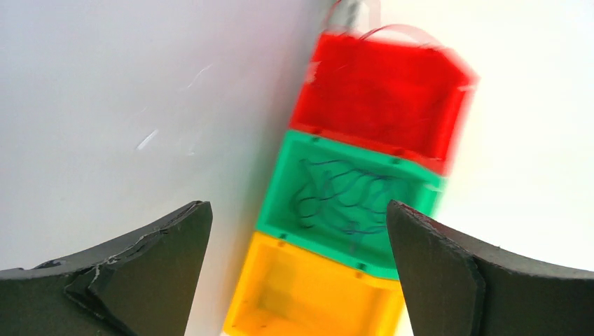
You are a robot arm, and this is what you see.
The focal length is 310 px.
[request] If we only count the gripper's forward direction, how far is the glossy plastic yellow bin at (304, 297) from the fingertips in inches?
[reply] 1.8 in
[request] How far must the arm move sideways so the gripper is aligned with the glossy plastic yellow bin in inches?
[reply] 0.2 in to the right
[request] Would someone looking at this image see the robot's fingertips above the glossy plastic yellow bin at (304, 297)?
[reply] yes
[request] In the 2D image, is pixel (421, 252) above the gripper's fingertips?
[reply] no
